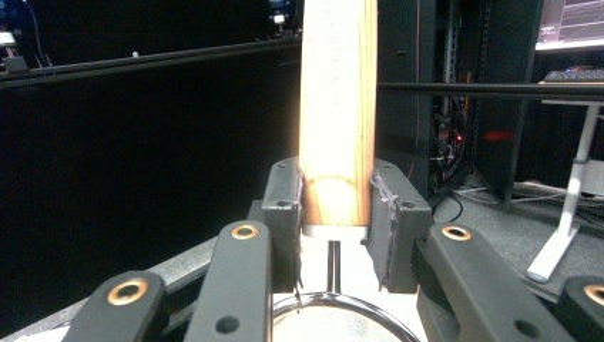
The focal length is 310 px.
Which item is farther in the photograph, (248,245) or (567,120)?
(567,120)

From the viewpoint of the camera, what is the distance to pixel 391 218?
0.079 m

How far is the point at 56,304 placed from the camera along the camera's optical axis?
3.529ft

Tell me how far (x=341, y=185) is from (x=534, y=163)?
2.002 meters

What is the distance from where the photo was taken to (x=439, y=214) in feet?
5.266

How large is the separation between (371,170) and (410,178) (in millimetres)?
1581

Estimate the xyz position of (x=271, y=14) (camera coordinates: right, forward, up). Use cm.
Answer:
(-14.1, 144.2, 72.8)

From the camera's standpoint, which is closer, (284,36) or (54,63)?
(54,63)

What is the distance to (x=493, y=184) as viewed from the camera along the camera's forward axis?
1.621 metres

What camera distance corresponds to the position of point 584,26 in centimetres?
108.1

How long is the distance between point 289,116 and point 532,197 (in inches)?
51.22

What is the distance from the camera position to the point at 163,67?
44.13 inches

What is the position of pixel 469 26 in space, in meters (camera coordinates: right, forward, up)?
(0.807, 1.477, 0.693)

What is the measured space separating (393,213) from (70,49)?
4.216 ft

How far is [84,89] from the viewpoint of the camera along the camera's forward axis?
994 millimetres

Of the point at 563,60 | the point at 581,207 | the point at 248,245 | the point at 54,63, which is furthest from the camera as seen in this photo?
the point at 581,207

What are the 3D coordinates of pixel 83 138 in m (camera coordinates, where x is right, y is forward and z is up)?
(-0.725, 1.021, 0.105)

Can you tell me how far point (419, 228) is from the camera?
3.00 inches

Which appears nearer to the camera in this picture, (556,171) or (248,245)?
(248,245)

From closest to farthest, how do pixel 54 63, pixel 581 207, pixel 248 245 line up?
pixel 248 245 < pixel 54 63 < pixel 581 207

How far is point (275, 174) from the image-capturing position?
0.309ft

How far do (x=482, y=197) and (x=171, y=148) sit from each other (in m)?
1.592

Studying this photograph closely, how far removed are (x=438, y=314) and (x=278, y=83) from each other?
4.761 feet
